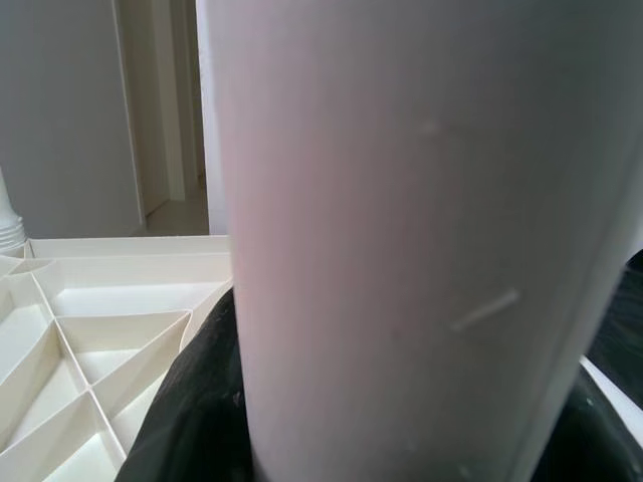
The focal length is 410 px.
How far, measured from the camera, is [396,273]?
4.7cm

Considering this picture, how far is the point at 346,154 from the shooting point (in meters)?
0.044

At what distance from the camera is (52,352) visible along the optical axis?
292mm

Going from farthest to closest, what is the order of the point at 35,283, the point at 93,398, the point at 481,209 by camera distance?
the point at 35,283
the point at 93,398
the point at 481,209

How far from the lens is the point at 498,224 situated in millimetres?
45

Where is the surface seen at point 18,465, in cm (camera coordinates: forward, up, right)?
(21.1, -11.9, -15.5)

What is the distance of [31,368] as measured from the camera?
0.900ft

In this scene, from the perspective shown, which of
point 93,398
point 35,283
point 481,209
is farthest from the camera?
point 35,283

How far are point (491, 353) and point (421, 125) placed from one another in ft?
0.101

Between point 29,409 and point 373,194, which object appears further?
point 29,409

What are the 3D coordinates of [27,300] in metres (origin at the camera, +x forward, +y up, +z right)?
(0.346, -0.057, -0.248)

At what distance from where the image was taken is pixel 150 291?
390 mm

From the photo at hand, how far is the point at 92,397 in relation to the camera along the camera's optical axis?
0.249 metres

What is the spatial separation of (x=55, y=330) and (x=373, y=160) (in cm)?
34.3

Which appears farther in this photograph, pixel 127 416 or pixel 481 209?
pixel 127 416

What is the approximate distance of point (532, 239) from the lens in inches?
1.82

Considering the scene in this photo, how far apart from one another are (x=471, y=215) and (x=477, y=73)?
0.014m

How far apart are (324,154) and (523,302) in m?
0.030

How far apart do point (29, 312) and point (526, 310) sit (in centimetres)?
38.9

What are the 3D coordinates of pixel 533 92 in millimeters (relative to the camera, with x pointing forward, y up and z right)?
(40, 14, 21)

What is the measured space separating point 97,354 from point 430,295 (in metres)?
0.323

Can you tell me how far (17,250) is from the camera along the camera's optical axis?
0.406 meters

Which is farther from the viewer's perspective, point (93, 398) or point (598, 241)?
point (93, 398)
